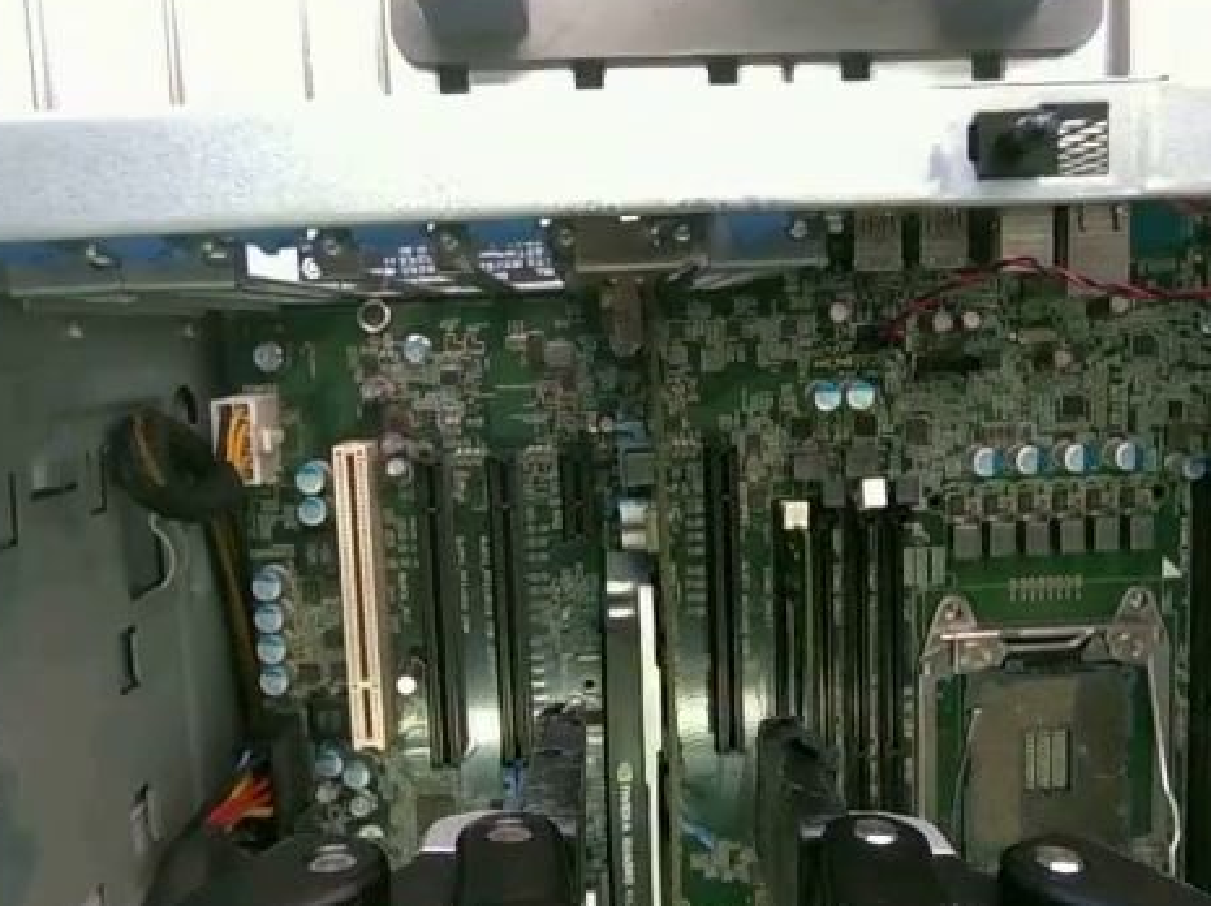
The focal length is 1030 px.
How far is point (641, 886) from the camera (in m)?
0.229
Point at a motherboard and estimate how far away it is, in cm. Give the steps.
Position in the image: (584, 529)
Edge pixels: (259, 658), (1200, 594)
Size in pixels = sqrt((1200 - 259)^2 + (658 - 594)^2) = 943 px
True size: about 27.5 cm
Depth = focal length * true size / size in pixels = 1030 * 27.5 / 943 = 30.0 cm
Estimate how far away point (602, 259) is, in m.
0.180
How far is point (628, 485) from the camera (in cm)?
23.3
